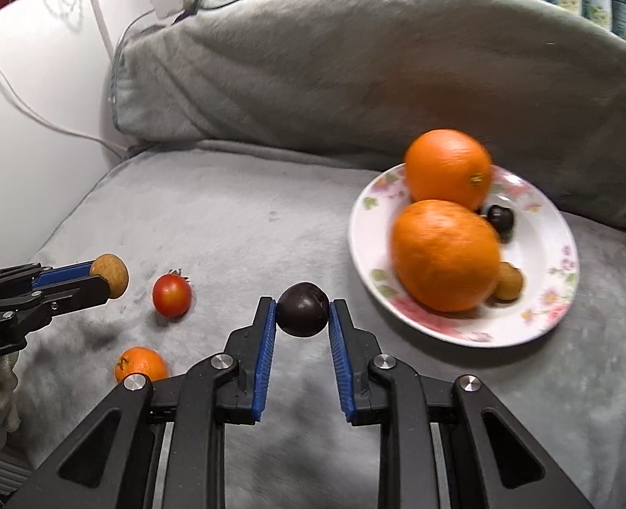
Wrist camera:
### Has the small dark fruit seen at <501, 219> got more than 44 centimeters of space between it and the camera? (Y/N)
N

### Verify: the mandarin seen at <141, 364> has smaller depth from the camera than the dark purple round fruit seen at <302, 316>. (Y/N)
N

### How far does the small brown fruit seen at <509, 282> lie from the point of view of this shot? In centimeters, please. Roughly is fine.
15 centimeters

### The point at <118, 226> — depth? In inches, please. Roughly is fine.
11 inches

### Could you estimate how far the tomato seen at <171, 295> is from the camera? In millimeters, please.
190 millimeters

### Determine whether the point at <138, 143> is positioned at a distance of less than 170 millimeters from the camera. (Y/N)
N

